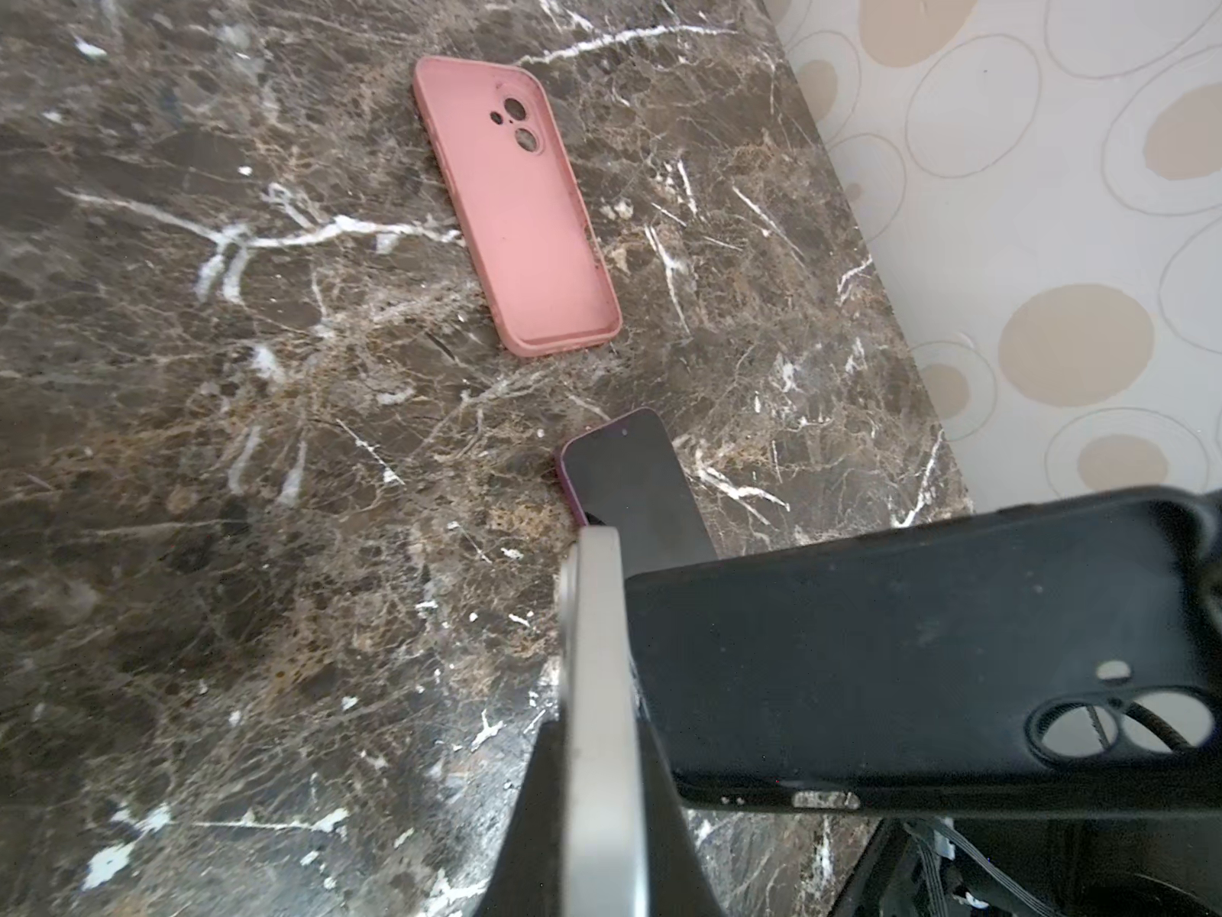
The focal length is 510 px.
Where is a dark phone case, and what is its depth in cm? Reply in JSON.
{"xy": [864, 666], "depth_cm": 14.1}
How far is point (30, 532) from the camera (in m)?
0.149
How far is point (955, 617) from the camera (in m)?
0.130
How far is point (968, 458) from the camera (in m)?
0.548
